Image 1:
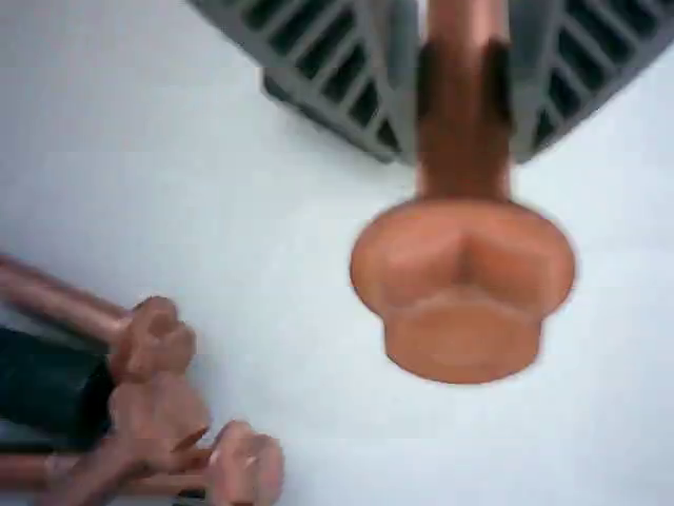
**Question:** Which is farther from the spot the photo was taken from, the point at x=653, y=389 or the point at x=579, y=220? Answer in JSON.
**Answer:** {"value": "point at x=653, y=389"}

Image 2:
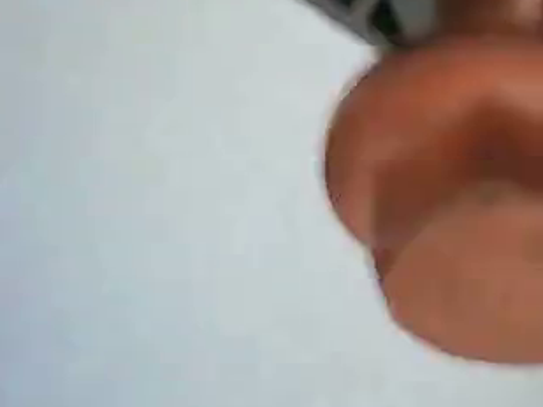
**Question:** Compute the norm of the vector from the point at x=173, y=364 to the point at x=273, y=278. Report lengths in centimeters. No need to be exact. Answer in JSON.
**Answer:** {"value_cm": 3}

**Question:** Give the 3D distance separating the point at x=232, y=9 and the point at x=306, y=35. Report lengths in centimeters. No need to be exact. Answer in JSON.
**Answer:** {"value_cm": 1}

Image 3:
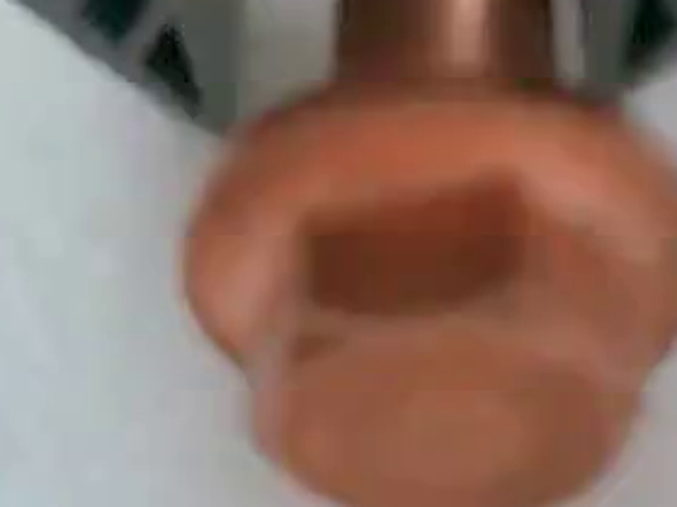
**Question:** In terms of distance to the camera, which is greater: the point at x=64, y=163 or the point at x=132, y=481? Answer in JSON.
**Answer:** {"value": "point at x=132, y=481"}

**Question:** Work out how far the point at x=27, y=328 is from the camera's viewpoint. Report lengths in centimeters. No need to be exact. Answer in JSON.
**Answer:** {"value_cm": 11}

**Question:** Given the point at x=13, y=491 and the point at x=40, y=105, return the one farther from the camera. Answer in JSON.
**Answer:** {"value": "point at x=13, y=491"}

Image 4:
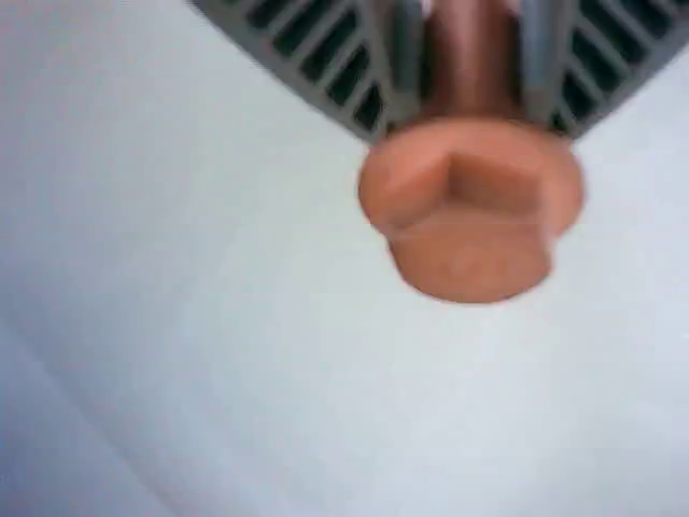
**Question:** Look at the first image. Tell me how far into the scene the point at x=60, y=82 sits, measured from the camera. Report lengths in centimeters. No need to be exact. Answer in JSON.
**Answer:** {"value_cm": 19}

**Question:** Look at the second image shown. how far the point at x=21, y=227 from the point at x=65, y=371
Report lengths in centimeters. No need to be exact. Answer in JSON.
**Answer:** {"value_cm": 4}

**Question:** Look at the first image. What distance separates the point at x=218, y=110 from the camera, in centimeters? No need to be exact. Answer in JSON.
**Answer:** {"value_cm": 20}

